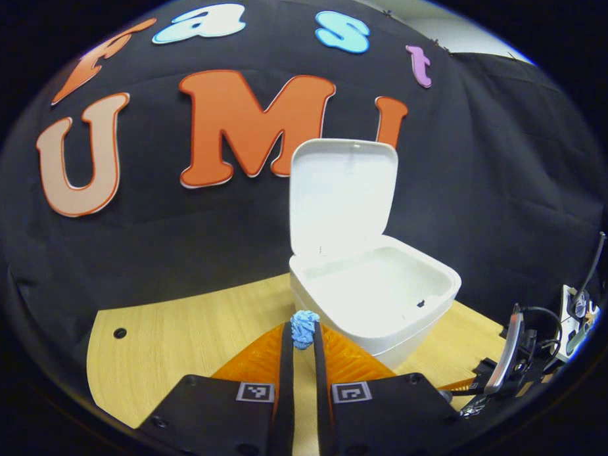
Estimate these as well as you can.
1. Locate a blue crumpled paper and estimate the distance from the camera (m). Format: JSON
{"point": [304, 326], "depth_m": 0.117}
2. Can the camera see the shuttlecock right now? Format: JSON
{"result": false}
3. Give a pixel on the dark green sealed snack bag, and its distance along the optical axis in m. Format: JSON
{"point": null, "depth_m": null}
